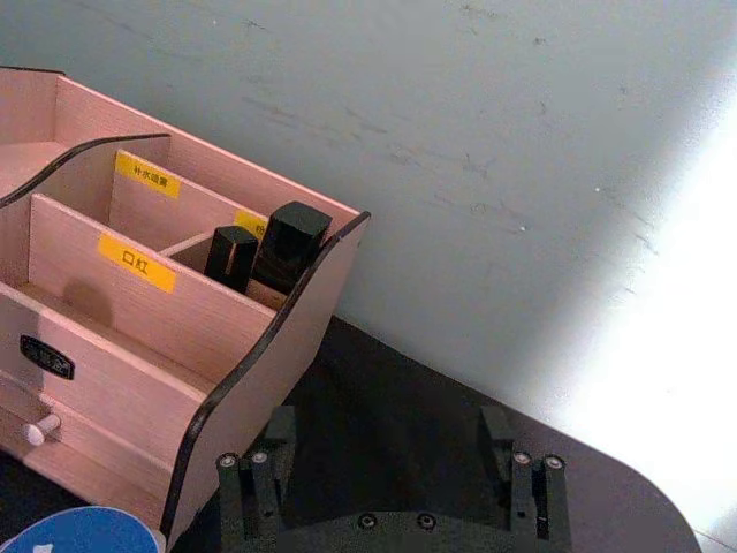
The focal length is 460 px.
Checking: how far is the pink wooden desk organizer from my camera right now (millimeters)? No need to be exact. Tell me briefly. Somewhere near 197 mm.
